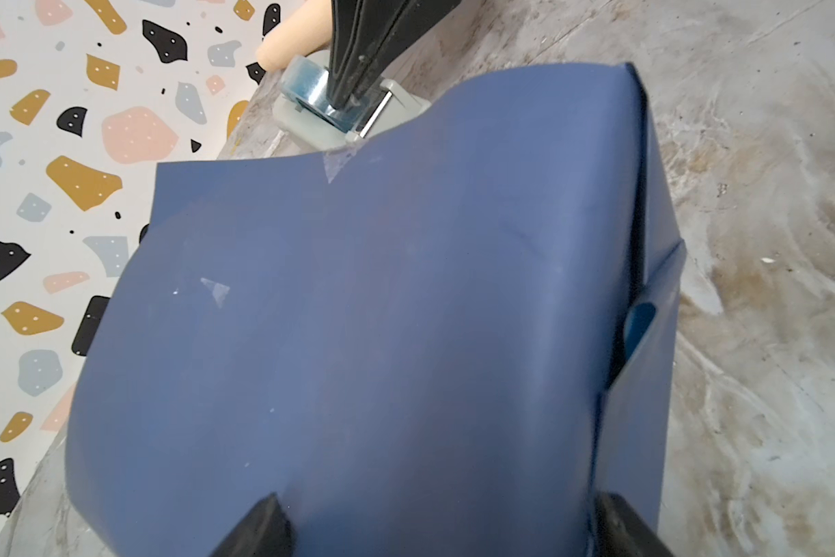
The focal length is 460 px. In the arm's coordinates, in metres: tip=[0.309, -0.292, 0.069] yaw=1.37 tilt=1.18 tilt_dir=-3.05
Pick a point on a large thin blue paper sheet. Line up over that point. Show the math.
Large thin blue paper sheet: at (368, 329)
Where the gripper would land: (441, 533)
Offset right in the image ~ -0.008 m
Offset up in the image ~ 0.037 m
Image right, in the arm's axes = (cos(yaw), sin(yaw)) = (cos(1.37), sin(1.37)) = (0.199, 0.980)
Image up, in the arm's axes = (-sin(yaw), cos(yaw)) = (-0.980, 0.199)
Move = offset right * image right + offset up * image up = -0.008 * (0.199, 0.980) + 0.037 * (-0.980, 0.199) = (-0.038, 0.000) m
Target = tip + move = (0.309, -0.292) + (-0.038, 0.000) = (0.271, -0.292) m
Length of the move = sqrt((-0.038)**2 + 0.000**2) = 0.038 m
Lined up before the move (within 0.02 m)? 0.038 >= 0.02, so no
